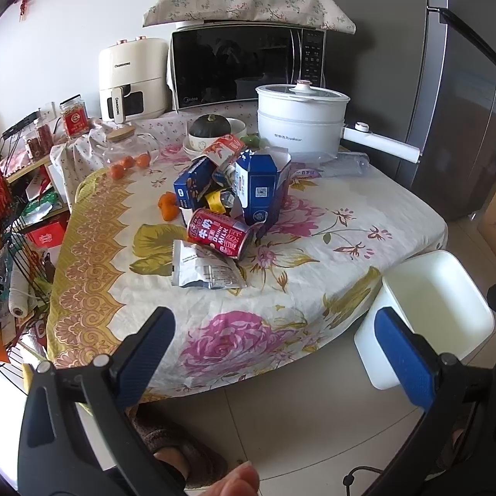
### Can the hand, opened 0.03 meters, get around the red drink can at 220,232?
no

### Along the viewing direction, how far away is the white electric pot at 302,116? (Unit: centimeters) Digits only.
45.6

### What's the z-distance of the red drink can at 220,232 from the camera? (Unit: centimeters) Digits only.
30.9

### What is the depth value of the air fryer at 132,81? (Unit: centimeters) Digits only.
49.2

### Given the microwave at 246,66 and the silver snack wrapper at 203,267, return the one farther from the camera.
microwave

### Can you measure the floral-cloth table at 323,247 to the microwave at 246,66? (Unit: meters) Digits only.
0.558

